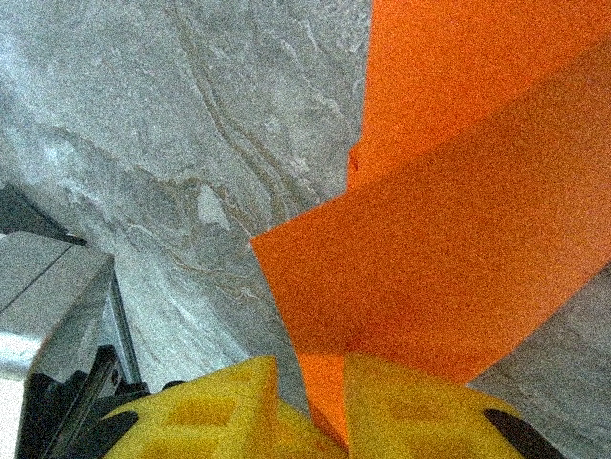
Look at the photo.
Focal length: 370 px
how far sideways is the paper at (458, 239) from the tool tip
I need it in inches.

right 1.0

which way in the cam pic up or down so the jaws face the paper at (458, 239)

up

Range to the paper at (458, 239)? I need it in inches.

2.7

